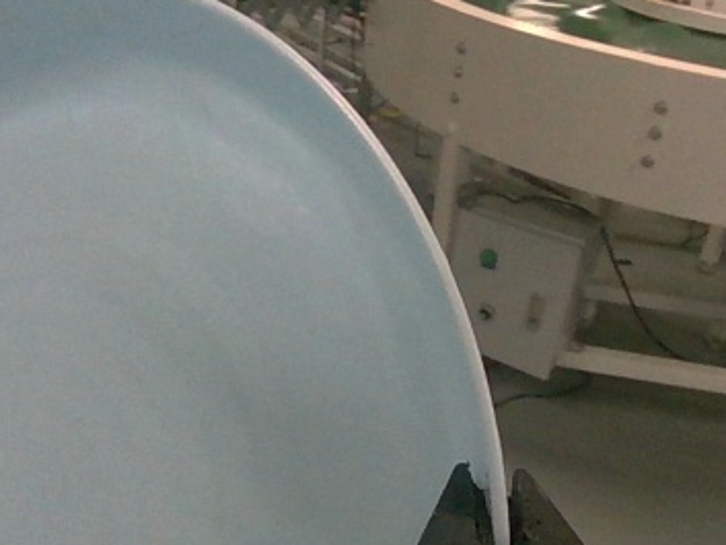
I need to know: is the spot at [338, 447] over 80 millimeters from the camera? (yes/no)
yes
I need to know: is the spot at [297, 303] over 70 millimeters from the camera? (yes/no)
yes
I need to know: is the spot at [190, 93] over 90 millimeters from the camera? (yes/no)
yes
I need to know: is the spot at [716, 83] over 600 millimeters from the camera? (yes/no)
yes
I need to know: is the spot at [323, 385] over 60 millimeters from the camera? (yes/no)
yes
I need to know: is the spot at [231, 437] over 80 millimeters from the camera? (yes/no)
yes
